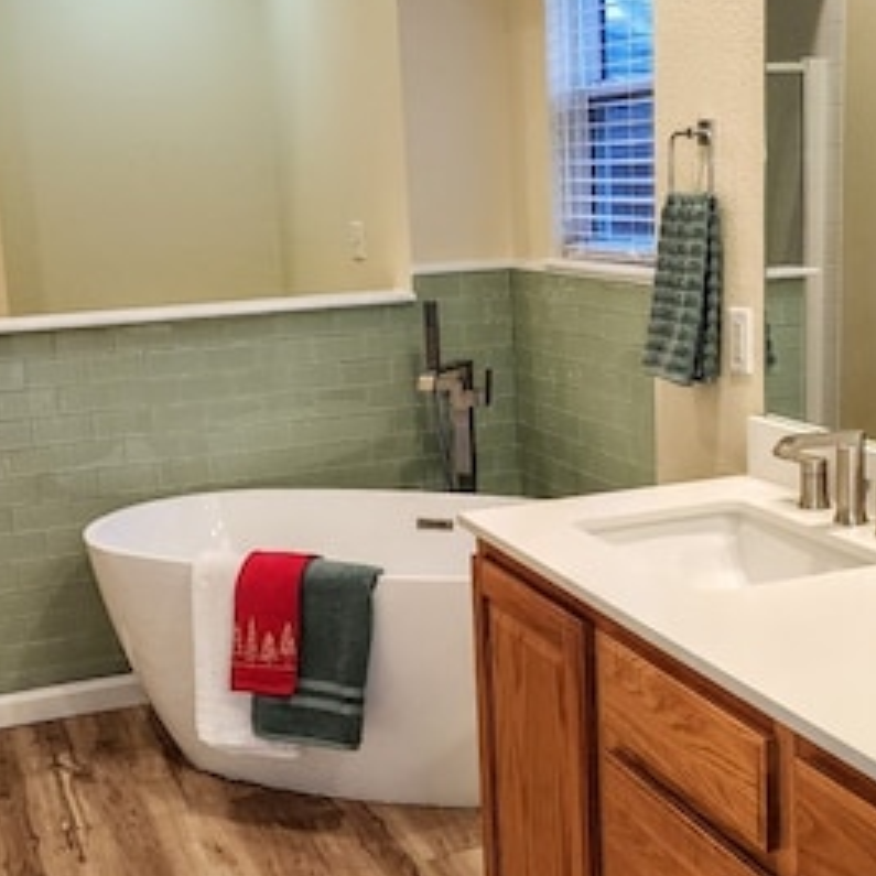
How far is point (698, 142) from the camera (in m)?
2.537
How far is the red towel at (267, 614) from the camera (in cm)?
305.7
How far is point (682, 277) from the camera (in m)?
2.568
